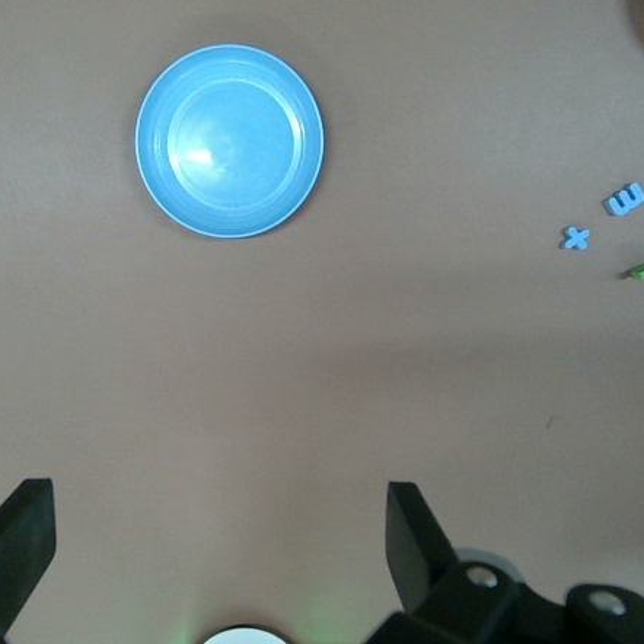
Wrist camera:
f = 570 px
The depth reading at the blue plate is 615 millimetres.
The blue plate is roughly 198 millimetres across.
